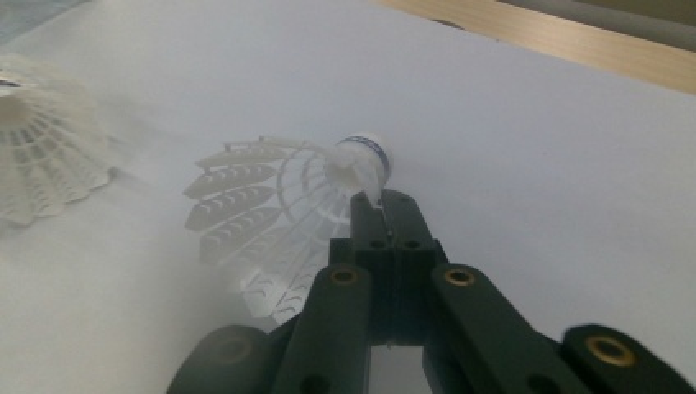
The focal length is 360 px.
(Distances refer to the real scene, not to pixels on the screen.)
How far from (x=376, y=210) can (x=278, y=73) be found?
15.6 centimetres

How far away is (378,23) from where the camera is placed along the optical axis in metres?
0.270

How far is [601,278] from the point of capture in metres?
0.157

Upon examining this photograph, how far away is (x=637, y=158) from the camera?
0.650ft

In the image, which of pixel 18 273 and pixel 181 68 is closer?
pixel 18 273

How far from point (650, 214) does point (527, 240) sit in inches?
2.70

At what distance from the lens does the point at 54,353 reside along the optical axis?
13.4 cm

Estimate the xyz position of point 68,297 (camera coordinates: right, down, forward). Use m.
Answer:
(-0.115, 0.042, 0.146)

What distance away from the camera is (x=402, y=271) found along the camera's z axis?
8.1 centimetres

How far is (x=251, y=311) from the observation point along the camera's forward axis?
136 millimetres

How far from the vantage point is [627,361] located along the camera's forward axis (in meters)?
0.054

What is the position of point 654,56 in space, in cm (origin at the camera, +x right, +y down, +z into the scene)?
(25.4, -11.6, 29.4)

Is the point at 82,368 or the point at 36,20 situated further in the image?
the point at 36,20

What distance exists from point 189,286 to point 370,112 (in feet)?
0.447

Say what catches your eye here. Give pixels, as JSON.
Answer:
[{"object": "plastic shuttlecock", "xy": [279, 204]}]

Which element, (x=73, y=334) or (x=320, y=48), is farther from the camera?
(x=320, y=48)

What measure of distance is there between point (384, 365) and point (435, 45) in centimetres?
21.7

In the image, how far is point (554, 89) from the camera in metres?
0.231
